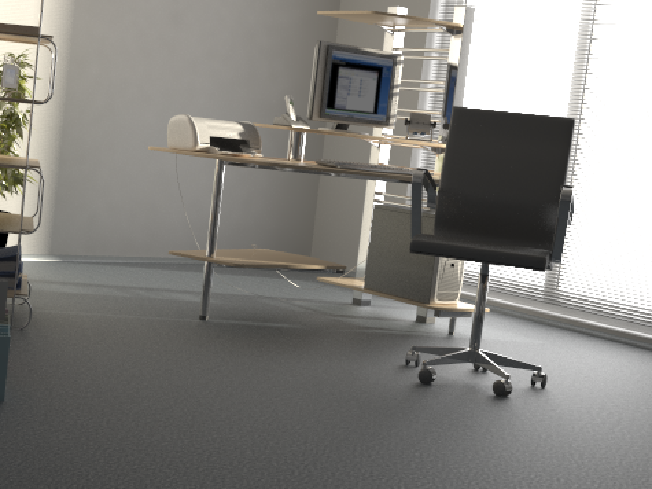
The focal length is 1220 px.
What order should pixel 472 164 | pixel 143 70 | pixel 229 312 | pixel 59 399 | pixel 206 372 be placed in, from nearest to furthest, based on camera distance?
pixel 59 399 < pixel 206 372 < pixel 472 164 < pixel 229 312 < pixel 143 70

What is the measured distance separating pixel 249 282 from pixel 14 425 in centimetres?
362

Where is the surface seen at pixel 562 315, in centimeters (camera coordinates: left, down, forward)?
(-126, 38, 666)

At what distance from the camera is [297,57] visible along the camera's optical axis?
25.3 feet

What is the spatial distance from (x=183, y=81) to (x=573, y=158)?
89.9 inches

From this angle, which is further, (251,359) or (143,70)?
(143,70)

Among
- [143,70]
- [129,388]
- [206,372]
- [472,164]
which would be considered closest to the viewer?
[129,388]

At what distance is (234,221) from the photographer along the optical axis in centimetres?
758

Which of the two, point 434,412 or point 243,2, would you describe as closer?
point 434,412

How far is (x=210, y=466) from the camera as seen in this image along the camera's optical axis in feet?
10.2

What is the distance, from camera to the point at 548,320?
21.6ft

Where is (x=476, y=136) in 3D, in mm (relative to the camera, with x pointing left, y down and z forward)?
(-602, -433, 4945)

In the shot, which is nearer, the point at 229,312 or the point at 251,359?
the point at 251,359

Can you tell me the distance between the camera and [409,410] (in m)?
4.09

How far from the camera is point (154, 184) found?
7143mm

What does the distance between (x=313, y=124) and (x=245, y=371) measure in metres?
3.74

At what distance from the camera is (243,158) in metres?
5.20

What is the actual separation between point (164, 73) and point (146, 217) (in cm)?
85

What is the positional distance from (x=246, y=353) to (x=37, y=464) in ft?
5.98

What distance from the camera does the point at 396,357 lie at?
198 inches

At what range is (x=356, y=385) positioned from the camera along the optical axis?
14.4ft

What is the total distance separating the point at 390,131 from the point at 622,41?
132 centimetres

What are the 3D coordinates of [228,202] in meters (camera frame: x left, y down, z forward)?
(0.61, -0.26, 7.53)
